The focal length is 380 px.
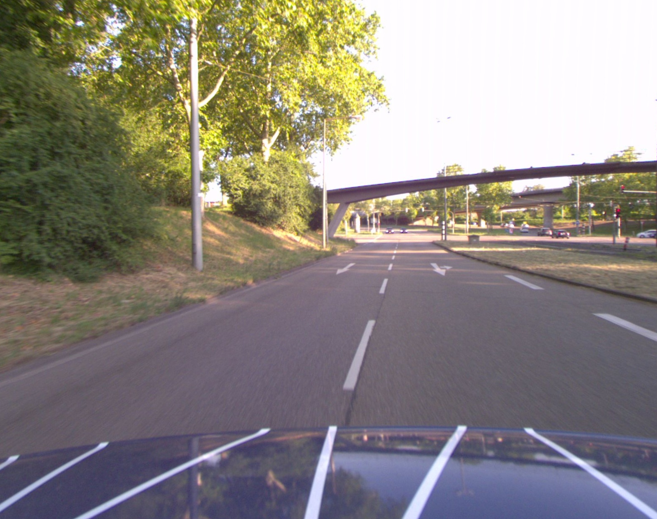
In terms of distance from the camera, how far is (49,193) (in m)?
8.30

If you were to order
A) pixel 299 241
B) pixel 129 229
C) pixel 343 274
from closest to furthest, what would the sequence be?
pixel 129 229 → pixel 343 274 → pixel 299 241

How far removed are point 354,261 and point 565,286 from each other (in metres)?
10.8

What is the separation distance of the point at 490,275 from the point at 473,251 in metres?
9.66

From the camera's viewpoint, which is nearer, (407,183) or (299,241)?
(299,241)

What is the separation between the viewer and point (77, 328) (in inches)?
261

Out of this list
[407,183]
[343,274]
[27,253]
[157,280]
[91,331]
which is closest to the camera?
[91,331]

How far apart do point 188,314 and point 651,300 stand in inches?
363

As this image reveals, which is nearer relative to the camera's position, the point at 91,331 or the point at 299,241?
the point at 91,331

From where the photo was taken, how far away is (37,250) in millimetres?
8334

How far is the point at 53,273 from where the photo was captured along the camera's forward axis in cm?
867

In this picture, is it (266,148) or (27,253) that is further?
(266,148)

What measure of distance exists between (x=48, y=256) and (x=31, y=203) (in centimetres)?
118

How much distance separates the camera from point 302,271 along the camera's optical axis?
1672 centimetres

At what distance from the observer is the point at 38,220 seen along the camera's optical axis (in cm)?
813

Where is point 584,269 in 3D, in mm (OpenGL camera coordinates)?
(8181, -294, -12124)

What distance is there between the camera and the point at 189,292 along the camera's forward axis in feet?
33.2

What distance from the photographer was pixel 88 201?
8.57 metres

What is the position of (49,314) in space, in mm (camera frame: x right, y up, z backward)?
(-5160, -992, -7209)

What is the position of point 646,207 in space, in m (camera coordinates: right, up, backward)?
(61.98, 10.30, -73.14)

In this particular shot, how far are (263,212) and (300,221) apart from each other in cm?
388

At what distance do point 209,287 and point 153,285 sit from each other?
1.43m

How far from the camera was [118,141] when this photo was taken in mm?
11403
